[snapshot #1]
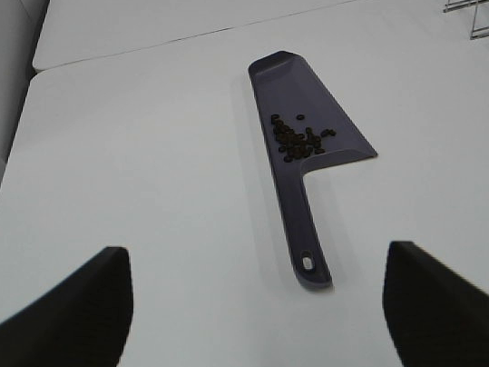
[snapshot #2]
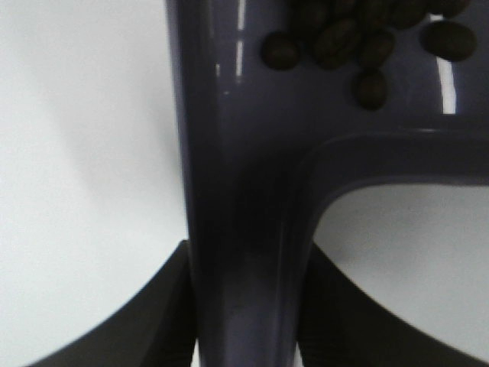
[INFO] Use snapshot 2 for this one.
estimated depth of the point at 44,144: 14 cm.
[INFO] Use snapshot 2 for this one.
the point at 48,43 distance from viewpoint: 12 cm.
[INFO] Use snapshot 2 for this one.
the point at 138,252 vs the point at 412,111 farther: The point at 138,252.
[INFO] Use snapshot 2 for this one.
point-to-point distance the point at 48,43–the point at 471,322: 18 cm.
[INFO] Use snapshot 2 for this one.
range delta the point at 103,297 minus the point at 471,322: 3 cm.
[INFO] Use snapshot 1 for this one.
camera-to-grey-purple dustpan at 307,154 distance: 48 cm.
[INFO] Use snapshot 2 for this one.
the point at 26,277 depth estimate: 18 cm.
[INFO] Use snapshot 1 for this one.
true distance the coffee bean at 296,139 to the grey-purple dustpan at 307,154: 3 cm.
